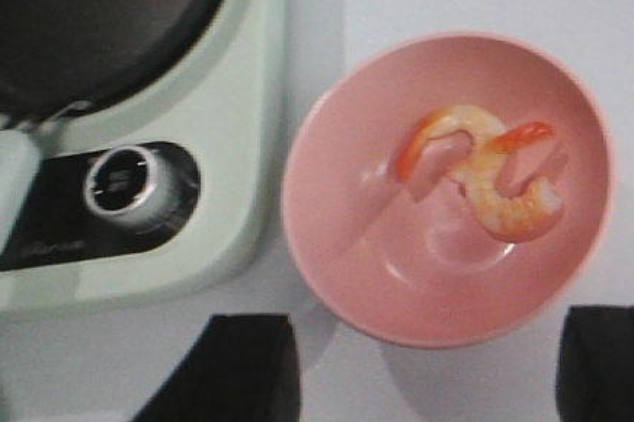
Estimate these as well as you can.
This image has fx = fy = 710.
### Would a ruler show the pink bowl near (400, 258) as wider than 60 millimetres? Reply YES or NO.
YES

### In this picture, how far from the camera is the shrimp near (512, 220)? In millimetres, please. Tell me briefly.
Along the camera's viewing axis, the shrimp near (512, 220) is 316 millimetres out.

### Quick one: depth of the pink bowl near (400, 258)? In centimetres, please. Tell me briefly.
The distance from the camera to the pink bowl near (400, 258) is 32.8 centimetres.

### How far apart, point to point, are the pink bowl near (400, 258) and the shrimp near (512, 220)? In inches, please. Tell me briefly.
The estimated distance from the shrimp near (512, 220) to the pink bowl near (400, 258) is 2.1 inches.

